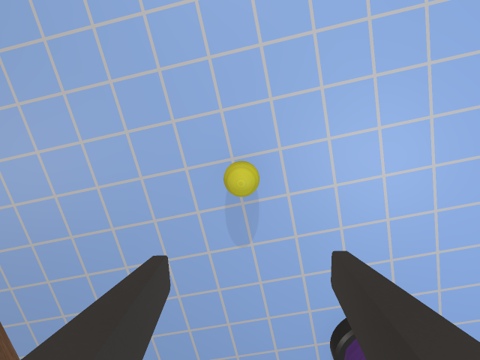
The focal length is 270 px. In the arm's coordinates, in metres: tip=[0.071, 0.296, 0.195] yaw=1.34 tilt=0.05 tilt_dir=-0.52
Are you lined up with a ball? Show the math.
Ball: pixel (241, 178)
Spot straight below the gripper: (248, 181)
Error right in the image ≈ -0.006 m
Error up in the image ≈ 0.002 m
Image right, in the arm's axes = (cos(yaw), sin(yaw)) = (cos(1.34), sin(1.34)) = (0.229, 0.973)
Image up, in the arm's axes = (-sin(yaw), cos(yaw)) = (-0.973, 0.229)
Move = error right × image right + error up × image up = -0.006 × (0.229, 0.973) + 0.002 × (-0.973, 0.229) = (-0.003, -0.005) m
New position = tip + move = (0.071, 0.296) + (-0.003, -0.005) = (0.068, 0.291) m
Length of the move = √((-0.003)² + (-0.005)²) = 0.006 m
Lined up (within 0.02 m)? 0.006 < 0.02, so yes
